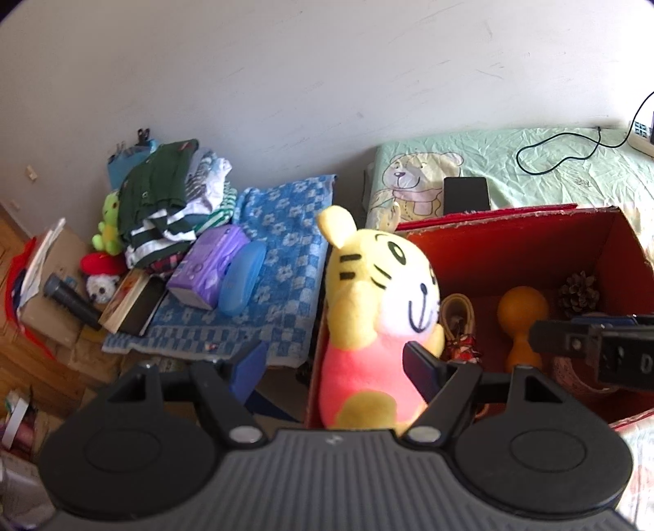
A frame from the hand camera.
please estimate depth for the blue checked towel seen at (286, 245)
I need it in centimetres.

I'd estimate 52.8 cm.

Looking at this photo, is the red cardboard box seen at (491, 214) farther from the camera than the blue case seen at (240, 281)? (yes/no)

no

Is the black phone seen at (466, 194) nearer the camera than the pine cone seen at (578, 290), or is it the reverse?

the pine cone

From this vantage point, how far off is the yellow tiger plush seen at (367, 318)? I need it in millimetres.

Roughly 193 mm.

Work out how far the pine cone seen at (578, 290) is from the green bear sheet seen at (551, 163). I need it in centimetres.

Estimated: 30.1 cm.

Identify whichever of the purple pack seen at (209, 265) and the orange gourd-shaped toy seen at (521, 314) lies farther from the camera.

That's the purple pack.

